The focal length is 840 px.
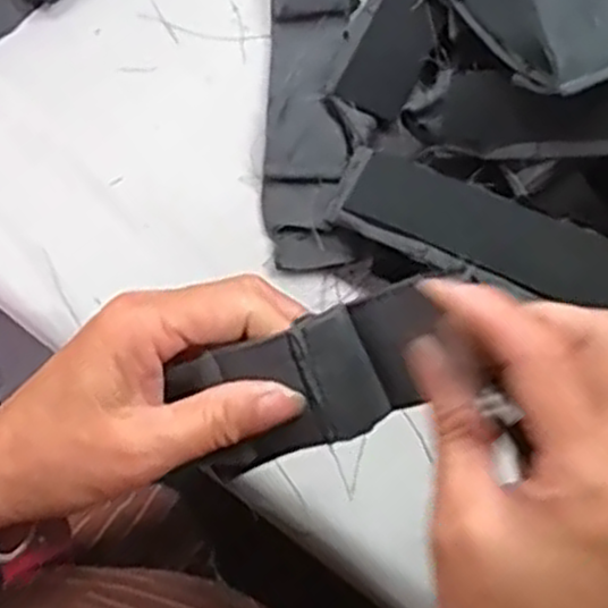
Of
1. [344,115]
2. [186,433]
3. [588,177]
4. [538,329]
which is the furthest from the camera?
[344,115]

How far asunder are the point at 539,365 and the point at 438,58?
0.259 meters

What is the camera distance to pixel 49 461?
288 millimetres

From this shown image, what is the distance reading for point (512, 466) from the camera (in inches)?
10.46

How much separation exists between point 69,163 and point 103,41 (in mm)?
82

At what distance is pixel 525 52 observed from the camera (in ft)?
1.263

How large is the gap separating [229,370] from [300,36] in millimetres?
247

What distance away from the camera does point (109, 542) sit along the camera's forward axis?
0.465 meters

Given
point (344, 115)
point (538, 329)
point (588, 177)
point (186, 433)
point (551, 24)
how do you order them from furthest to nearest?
point (344, 115) → point (588, 177) → point (551, 24) → point (186, 433) → point (538, 329)

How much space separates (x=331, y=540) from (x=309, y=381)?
14.8 centimetres

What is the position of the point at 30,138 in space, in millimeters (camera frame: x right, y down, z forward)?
(-158, -95, 481)

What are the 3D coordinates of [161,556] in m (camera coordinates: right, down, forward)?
(-0.077, 0.134, 0.479)

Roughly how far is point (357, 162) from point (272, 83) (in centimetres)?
7.4

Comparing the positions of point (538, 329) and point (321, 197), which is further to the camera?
point (321, 197)

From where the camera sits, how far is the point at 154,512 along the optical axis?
0.475 m

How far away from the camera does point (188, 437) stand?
297 mm

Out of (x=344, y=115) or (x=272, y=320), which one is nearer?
(x=272, y=320)

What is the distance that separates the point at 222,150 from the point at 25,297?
0.438 ft

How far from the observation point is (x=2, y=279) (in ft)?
1.521

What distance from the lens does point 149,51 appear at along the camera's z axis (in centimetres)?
49.3

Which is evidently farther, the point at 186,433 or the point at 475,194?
the point at 475,194

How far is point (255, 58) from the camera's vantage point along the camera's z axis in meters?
0.487

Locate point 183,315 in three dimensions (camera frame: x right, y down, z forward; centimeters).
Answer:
(-4.2, 0.4, 29.9)
